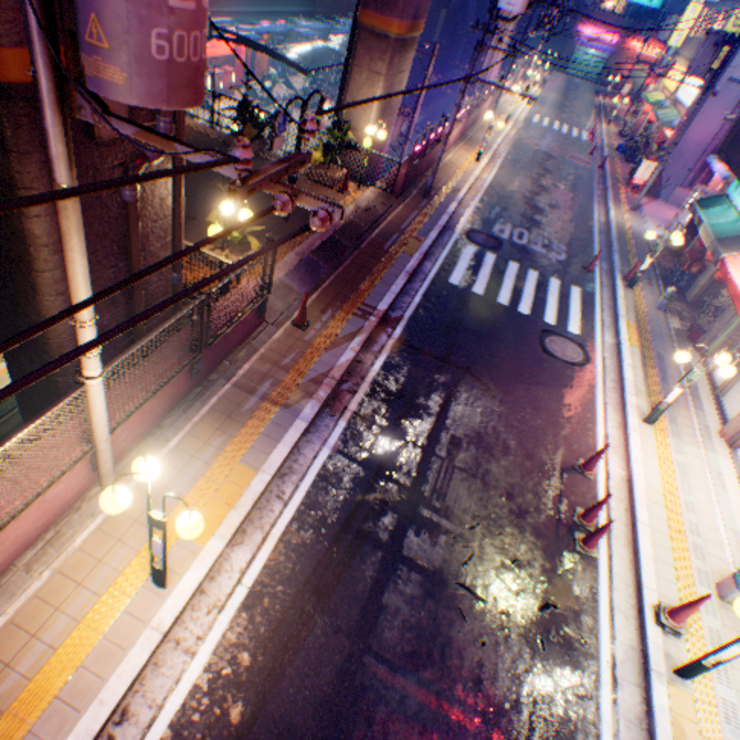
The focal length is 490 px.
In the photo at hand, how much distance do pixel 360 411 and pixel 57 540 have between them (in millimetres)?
5591

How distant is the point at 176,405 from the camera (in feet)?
27.2

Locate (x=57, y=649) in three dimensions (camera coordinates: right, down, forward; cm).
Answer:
(-361, 322, 536)

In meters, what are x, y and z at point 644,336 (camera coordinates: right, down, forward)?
(8.12, -0.99, 15.17)

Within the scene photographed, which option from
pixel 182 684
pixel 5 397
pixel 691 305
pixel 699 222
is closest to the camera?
pixel 5 397

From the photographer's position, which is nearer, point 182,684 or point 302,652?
point 182,684

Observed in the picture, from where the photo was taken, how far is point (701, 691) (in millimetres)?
7254

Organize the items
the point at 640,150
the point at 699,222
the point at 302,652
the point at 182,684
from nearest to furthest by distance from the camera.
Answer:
1. the point at 182,684
2. the point at 302,652
3. the point at 699,222
4. the point at 640,150

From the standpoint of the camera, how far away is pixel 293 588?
687cm

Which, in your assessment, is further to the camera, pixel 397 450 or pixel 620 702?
pixel 397 450

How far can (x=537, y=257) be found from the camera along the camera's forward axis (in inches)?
716

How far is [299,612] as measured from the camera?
21.8 ft

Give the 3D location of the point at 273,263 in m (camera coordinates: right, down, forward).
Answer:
(-1.87, -2.05, 9.30)

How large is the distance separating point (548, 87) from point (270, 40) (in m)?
29.1

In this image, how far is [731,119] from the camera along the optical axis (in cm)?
2517

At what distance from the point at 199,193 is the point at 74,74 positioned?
1167 centimetres

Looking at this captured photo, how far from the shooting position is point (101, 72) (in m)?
2.95

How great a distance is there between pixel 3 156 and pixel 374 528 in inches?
281

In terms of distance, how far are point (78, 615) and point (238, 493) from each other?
2569mm

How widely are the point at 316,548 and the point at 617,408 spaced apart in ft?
28.2

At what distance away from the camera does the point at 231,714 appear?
5.58 meters

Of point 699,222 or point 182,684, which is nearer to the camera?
point 182,684

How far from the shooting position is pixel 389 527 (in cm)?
807
